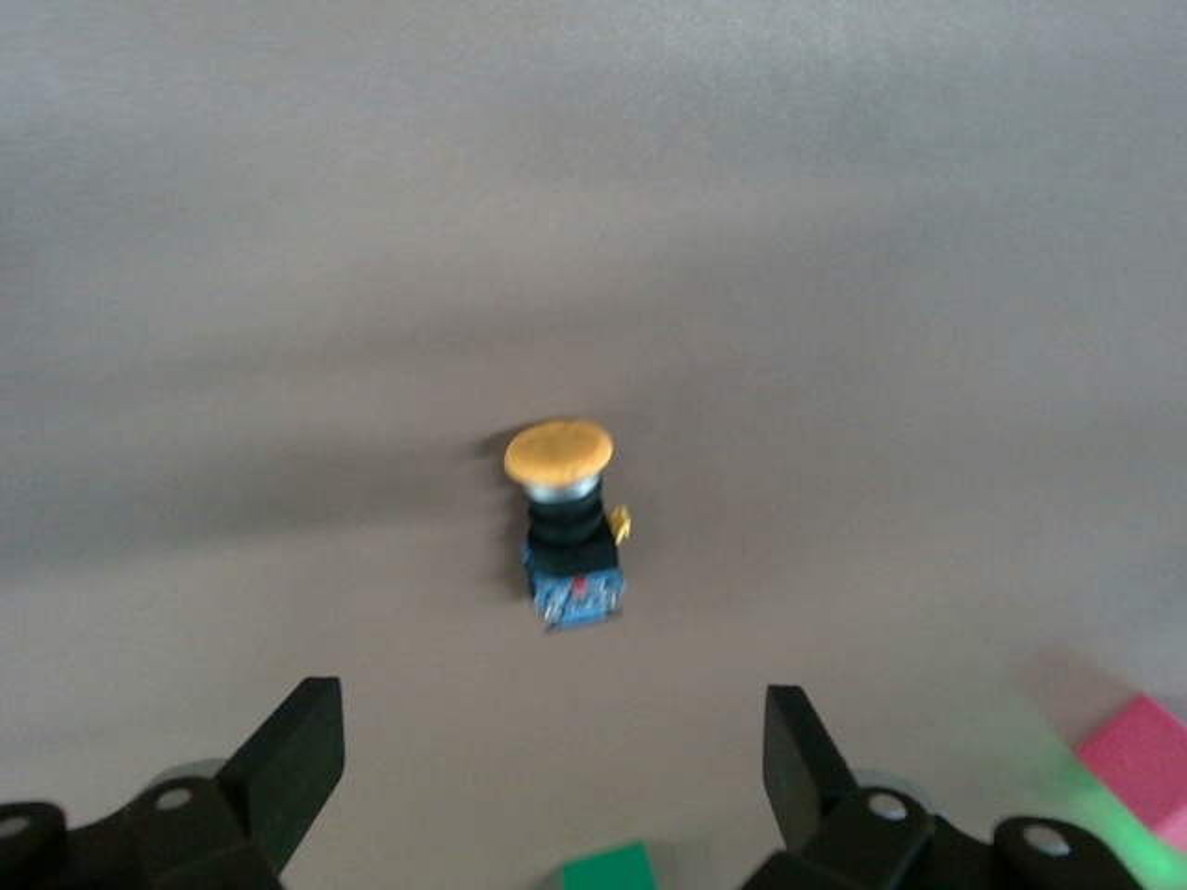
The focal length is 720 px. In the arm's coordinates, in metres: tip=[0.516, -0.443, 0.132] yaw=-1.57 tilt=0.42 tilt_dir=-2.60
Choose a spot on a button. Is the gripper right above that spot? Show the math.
Button: at (564, 527)
Spot straight below the gripper: (497, 475)
Gap right in the image ≈ 0.021 m
Gap up in the image ≈ -0.010 m
Image right, in the arm's axes = (cos(yaw), sin(yaw)) = (cos(-1.57), sin(-1.57)) = (0.001, -1.000)
Image up, in the arm's axes = (-sin(yaw), cos(yaw)) = (1.000, 0.001)
Move = gap right × image right + gap up × image up = 0.021 × (0.001, -1.000) + (-0.010) × (1.000, 0.001) = (-0.010, -0.021) m
Goal = tip + move = (0.516, -0.443) + (-0.010, -0.021) = (0.506, -0.464) m
Length of the move = √((-0.010)² + (-0.021)²) = 0.023 m
Lined up (within 0.02 m)? 0.023 ≥ 0.02, so no
